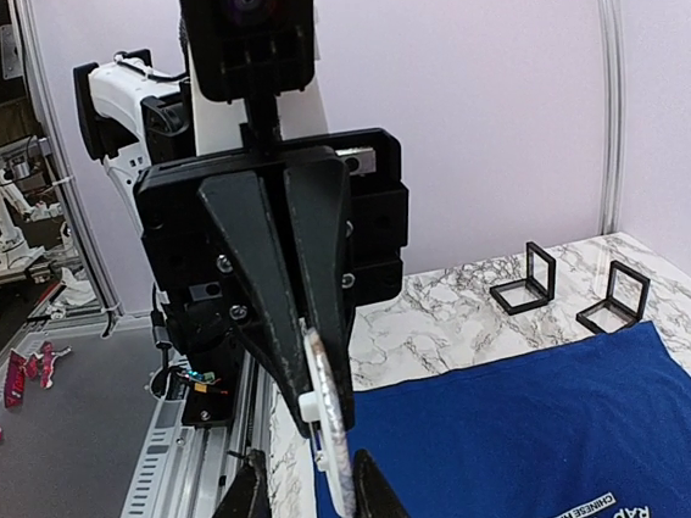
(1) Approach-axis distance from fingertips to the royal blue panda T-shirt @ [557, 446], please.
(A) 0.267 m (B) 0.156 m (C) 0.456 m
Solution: B
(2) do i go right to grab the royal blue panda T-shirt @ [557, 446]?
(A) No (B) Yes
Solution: B
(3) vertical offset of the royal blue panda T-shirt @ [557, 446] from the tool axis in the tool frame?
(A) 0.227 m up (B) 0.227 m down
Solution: B
